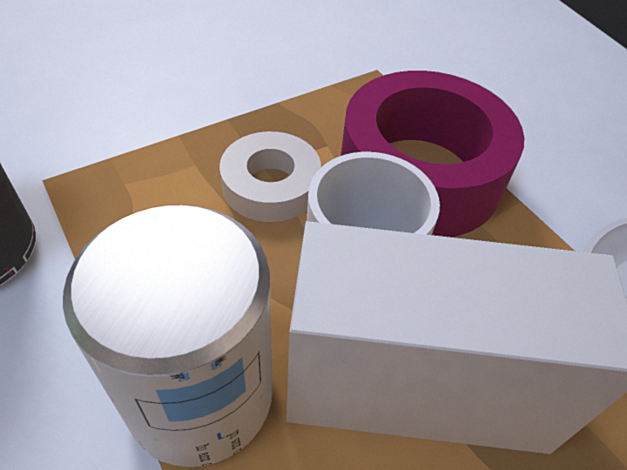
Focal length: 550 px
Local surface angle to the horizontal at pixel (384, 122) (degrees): 90°
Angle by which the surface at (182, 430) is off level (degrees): 90°
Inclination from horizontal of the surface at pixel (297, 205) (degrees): 90°
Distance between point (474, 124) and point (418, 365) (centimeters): 22.0 cm
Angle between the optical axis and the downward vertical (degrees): 39°
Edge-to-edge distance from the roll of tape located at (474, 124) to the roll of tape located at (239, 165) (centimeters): 1.5 cm
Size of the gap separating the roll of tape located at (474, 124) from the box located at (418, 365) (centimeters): 7.6 cm
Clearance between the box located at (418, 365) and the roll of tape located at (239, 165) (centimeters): 8.0 cm
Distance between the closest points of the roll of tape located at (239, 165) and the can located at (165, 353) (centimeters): 8.4 cm
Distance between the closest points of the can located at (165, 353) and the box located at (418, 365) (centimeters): 0.9 cm
